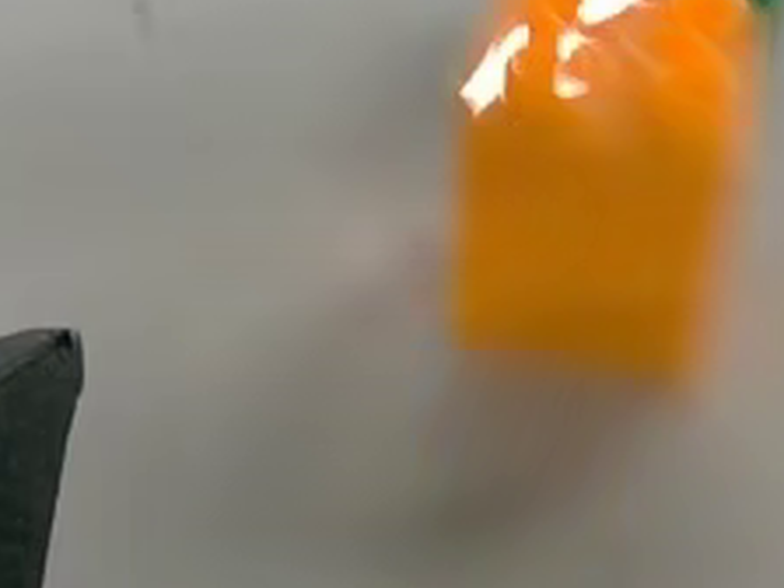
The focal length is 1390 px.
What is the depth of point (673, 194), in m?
0.164
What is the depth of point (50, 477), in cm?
9.3
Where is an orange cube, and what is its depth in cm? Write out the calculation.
Location: (607, 99)
Opposite edges: (461, 141), (739, 175)
Span in the image = sqrt((739 - 461)^2 + (175 - 141)^2) = 280 px
True span: about 3.3 cm
Distance from the camera = focal length * true span / span in the image = 1390 * 3.3 / 280 = 16.4 cm
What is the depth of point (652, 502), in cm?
15.6
